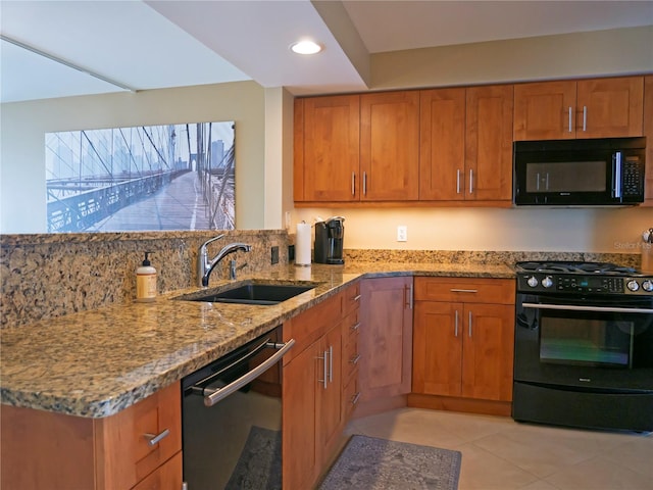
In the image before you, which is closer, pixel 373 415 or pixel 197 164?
pixel 373 415

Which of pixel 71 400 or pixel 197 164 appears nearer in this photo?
pixel 71 400

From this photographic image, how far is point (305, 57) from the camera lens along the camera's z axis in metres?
2.43

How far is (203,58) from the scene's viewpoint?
128 inches

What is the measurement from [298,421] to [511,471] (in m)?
1.20

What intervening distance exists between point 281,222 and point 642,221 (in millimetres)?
2471

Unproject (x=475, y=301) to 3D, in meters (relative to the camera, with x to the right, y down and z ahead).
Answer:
(0.93, 0.35, 2.68)

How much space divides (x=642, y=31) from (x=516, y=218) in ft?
4.40

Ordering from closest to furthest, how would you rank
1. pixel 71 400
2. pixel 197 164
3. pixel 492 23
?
pixel 71 400
pixel 492 23
pixel 197 164

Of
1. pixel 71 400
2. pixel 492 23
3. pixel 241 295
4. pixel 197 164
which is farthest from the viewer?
pixel 197 164

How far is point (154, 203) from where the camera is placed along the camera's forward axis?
385cm

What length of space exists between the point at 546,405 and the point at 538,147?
1587mm

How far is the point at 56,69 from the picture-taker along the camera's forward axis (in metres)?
3.59

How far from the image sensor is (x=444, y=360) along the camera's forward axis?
109 inches

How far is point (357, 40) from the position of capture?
2.71 m

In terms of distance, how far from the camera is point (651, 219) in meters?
2.93

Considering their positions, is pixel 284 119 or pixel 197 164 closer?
pixel 284 119

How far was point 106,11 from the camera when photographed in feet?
8.34

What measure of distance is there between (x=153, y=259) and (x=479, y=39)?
245cm

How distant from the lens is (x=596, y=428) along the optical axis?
2510 mm

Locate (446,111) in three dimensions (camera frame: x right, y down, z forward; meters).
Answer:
(0.82, -0.91, 2.96)

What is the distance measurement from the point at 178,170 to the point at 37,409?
128 inches

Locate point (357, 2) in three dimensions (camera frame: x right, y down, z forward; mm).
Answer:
(168, -1308, 2334)
